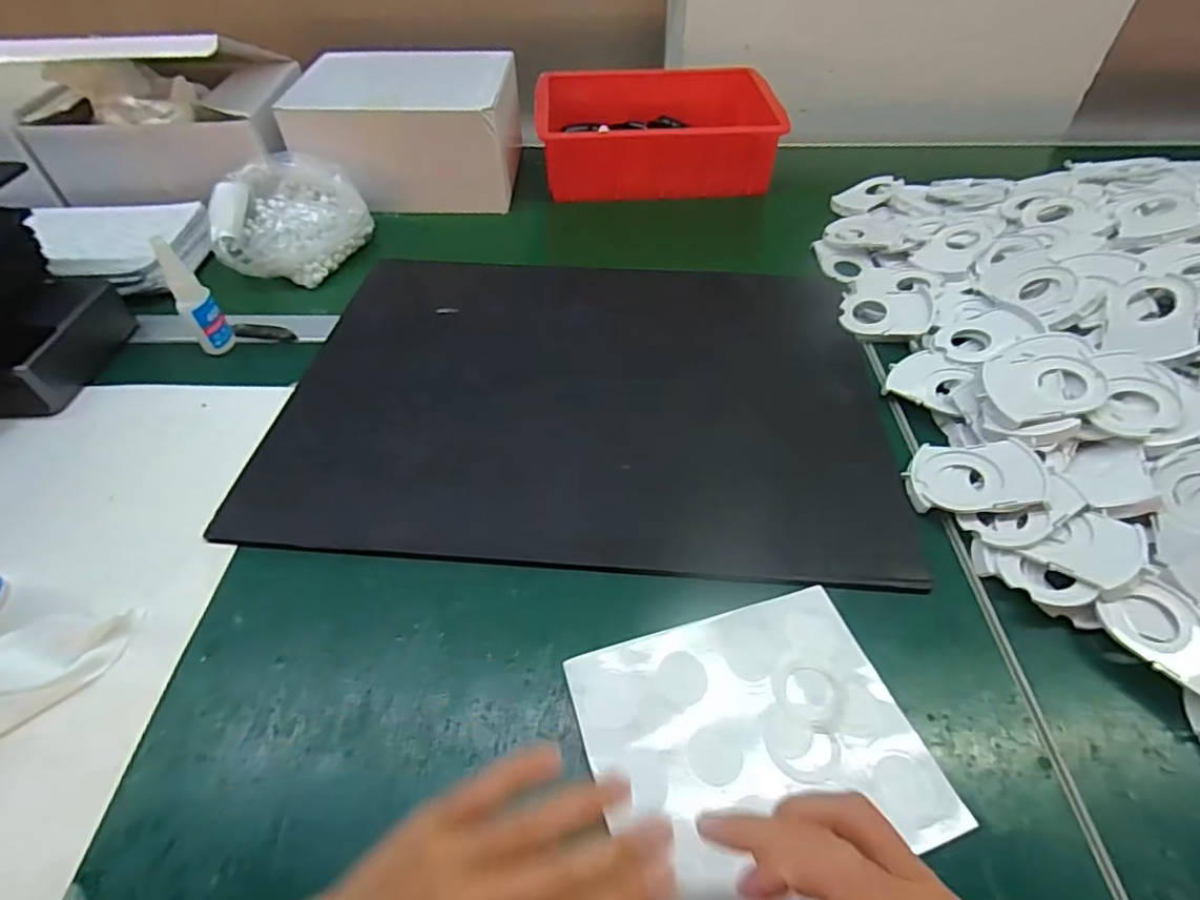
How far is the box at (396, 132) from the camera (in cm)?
73.4
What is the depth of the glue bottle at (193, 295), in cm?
52.5
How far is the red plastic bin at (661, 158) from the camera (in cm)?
75.8
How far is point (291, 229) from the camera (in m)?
0.608
